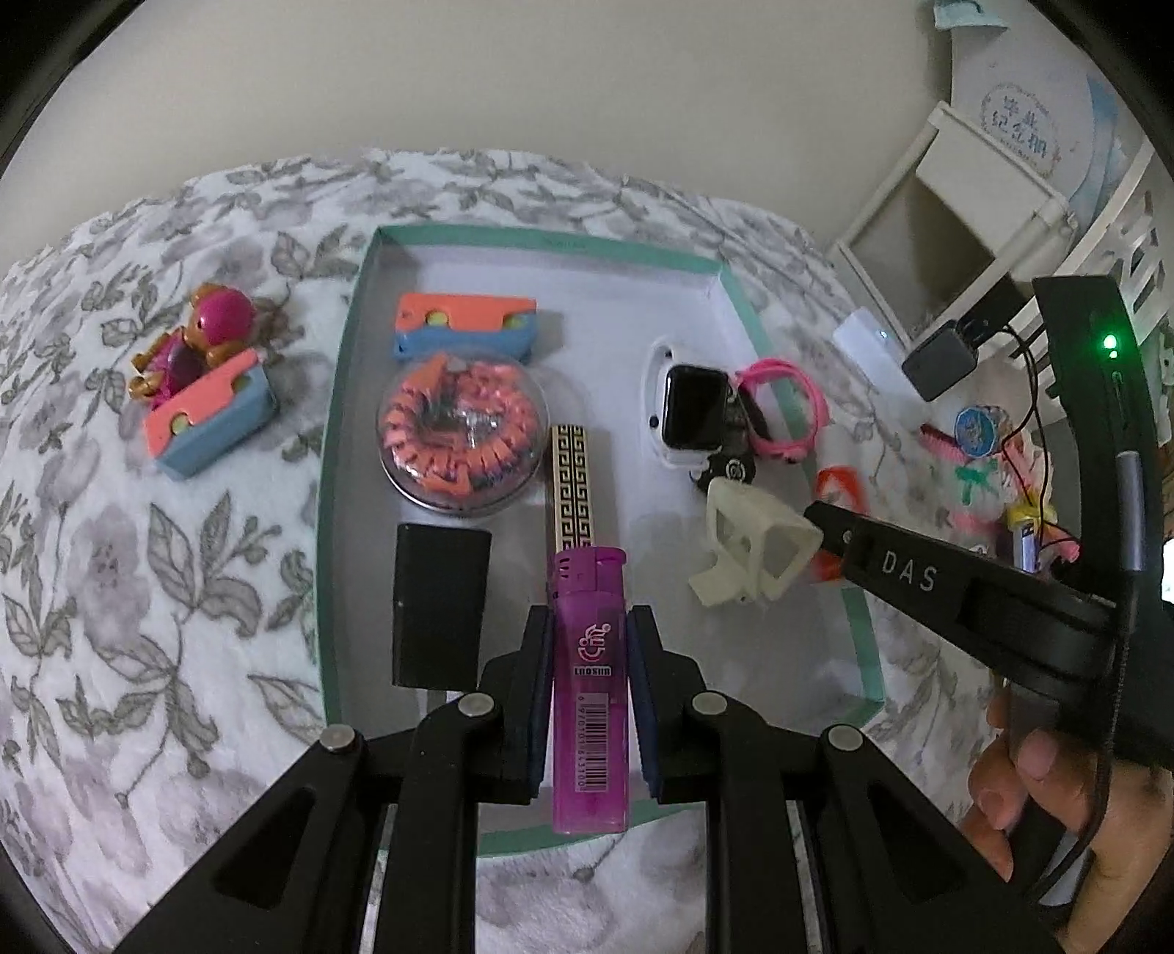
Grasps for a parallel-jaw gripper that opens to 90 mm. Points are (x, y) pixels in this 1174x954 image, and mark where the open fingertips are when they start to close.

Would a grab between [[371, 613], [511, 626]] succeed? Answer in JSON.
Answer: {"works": true}

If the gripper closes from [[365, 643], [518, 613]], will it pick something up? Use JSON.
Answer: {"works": true}

